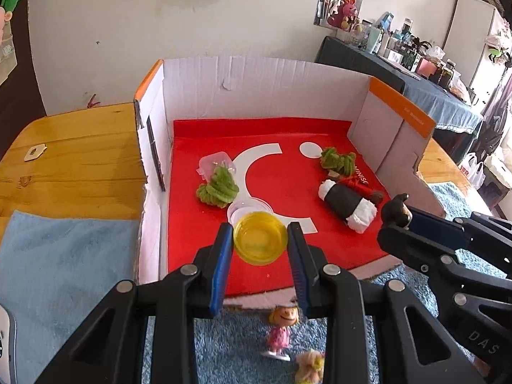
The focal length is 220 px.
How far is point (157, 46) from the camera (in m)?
0.945
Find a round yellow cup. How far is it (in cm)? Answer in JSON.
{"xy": [260, 235], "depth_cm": 11.7}
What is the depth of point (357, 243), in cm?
19.0
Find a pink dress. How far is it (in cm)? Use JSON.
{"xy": [278, 339], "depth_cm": 12.0}
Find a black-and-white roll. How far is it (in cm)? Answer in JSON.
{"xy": [357, 211], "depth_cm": 19.5}
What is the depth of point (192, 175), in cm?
23.1
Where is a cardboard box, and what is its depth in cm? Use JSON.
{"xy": [391, 132], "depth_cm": 24.5}
